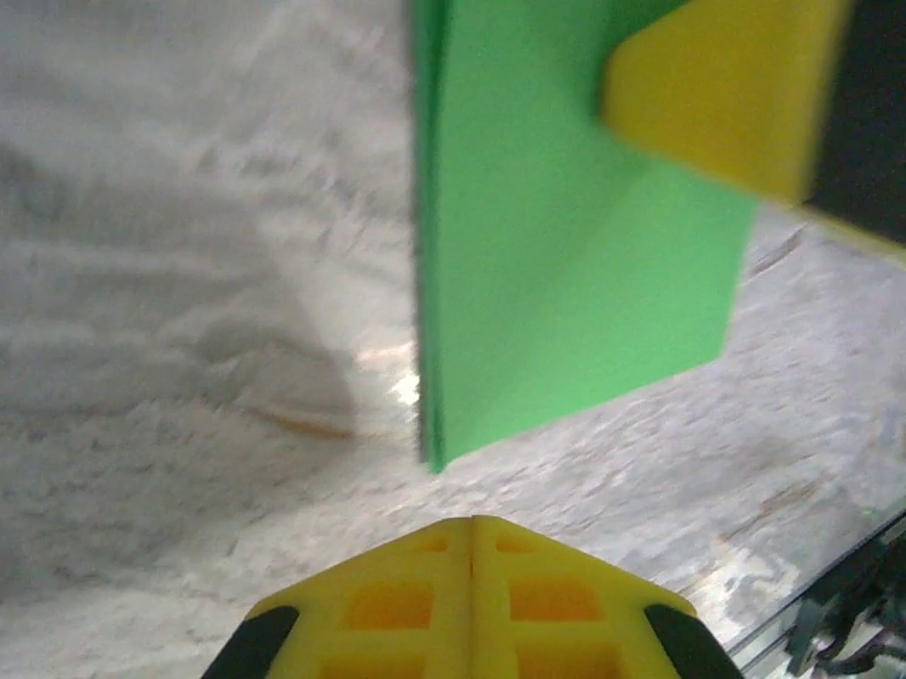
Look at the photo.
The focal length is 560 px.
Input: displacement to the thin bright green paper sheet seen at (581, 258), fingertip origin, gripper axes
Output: 2.3 cm to the right, 3.8 cm up, 4.0 cm forward
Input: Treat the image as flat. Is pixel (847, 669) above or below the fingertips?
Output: below
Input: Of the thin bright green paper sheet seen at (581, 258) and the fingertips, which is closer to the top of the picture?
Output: the thin bright green paper sheet seen at (581, 258)
